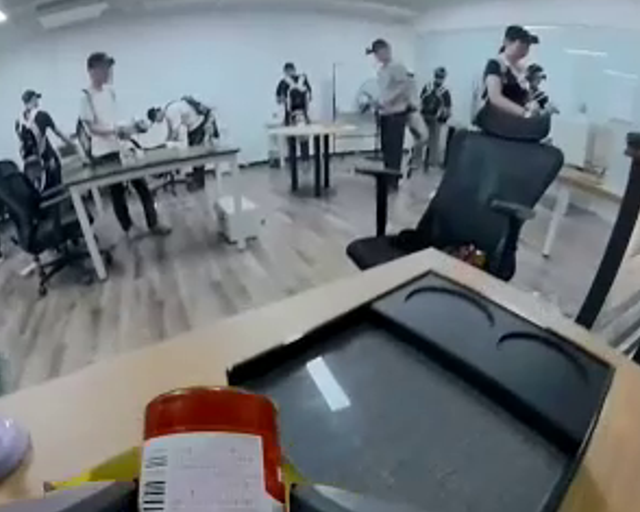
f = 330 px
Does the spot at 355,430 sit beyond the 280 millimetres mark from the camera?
no
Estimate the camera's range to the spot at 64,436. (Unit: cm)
~21.4 centimetres
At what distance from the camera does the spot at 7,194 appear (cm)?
~170.3 centimetres
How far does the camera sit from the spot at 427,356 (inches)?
~10.4 inches
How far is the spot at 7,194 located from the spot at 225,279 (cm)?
~174.2 centimetres
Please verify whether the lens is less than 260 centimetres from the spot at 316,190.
no
